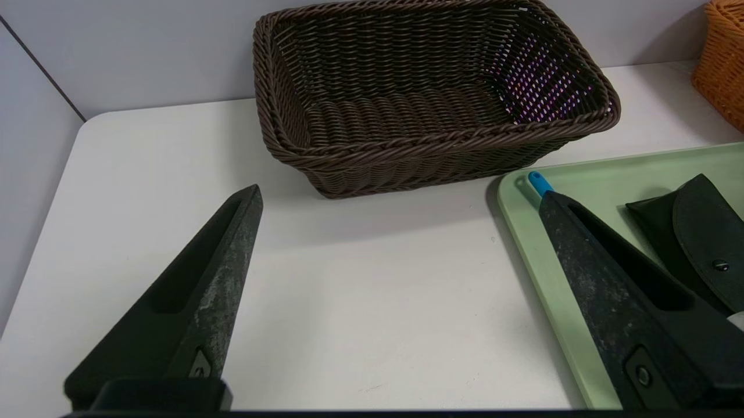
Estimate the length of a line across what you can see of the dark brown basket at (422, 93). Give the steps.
Real span ~ 29.6 cm
Edge pixels: (258, 109), (598, 68)
Span in pixels = sqrt((598 - 258)**2 + (109 - 68)**2) = 342 px
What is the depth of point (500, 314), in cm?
30.8
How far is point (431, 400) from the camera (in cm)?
27.1
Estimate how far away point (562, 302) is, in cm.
31.1
